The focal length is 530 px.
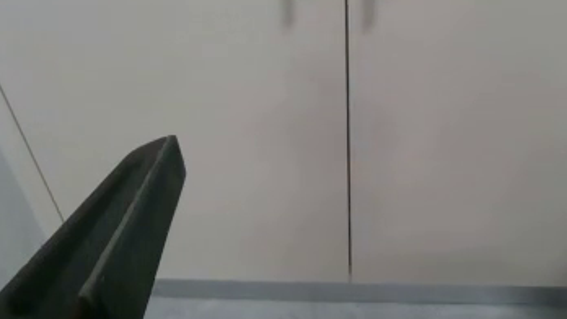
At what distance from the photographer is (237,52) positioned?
1.774 ft

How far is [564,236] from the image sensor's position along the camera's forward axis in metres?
0.639

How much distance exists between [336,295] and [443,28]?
1.625 ft

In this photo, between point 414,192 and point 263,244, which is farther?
point 263,244

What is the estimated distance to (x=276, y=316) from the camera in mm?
851

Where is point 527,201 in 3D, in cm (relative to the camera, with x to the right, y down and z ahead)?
(29.0, 4.9, 61.2)

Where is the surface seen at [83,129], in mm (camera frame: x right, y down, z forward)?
(-219, -33, 623)

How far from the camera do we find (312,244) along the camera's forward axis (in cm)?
70.4

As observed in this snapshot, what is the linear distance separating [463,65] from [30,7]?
1.370ft

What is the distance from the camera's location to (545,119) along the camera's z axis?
540 mm

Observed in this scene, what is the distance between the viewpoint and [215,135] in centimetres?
60.7

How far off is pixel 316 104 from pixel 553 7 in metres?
0.245

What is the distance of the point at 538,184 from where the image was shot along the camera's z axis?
59.4 centimetres

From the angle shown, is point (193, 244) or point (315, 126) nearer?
point (315, 126)

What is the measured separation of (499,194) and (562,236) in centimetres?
11.5

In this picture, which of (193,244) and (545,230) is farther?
(193,244)

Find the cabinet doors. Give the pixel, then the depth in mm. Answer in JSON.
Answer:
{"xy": [347, 54], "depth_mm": 526}

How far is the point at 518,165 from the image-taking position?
58.1 cm
